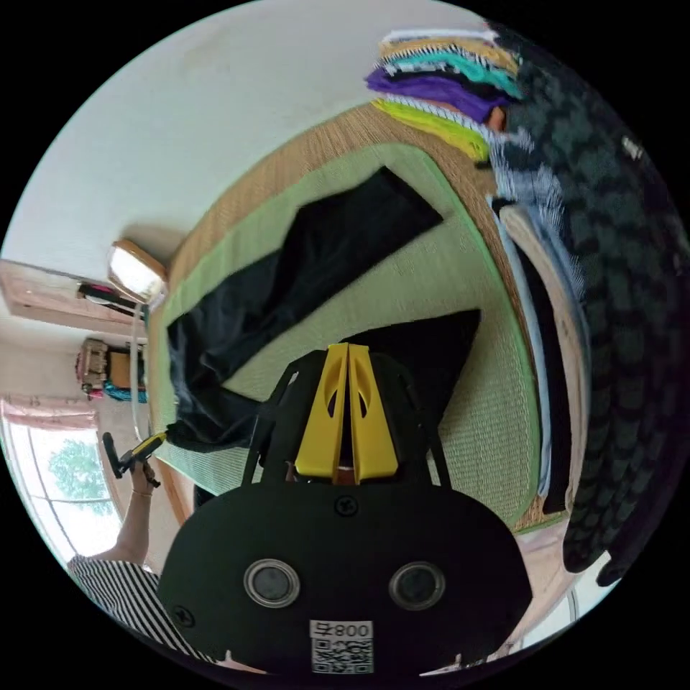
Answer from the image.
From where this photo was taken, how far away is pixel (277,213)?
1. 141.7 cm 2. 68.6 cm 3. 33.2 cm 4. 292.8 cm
3. 33.2 cm
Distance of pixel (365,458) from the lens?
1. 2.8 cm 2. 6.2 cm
2. 6.2 cm
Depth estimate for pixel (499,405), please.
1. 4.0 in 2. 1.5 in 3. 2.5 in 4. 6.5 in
4. 6.5 in
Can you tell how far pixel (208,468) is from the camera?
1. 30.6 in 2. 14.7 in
2. 14.7 in
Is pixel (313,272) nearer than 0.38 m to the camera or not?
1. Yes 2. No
1. Yes
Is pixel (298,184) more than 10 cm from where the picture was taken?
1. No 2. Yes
2. Yes
